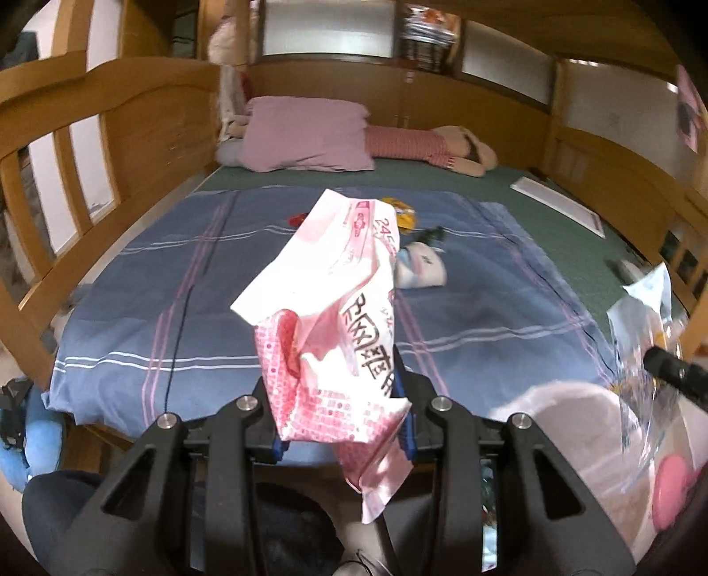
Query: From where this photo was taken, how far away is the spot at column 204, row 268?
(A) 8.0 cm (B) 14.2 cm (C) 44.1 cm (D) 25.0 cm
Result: C
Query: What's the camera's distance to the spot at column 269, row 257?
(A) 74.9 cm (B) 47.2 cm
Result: B
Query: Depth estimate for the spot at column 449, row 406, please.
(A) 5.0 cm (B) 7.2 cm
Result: B
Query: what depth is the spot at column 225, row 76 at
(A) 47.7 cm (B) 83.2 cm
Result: B
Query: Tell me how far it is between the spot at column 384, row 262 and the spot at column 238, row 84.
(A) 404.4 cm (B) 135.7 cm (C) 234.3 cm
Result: B
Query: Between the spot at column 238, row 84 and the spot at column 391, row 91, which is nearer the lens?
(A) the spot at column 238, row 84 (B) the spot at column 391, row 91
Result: A
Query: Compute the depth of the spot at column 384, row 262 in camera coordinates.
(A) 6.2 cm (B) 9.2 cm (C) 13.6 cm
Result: B
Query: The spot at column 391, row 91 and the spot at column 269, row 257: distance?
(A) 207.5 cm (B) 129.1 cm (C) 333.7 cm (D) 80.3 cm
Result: B
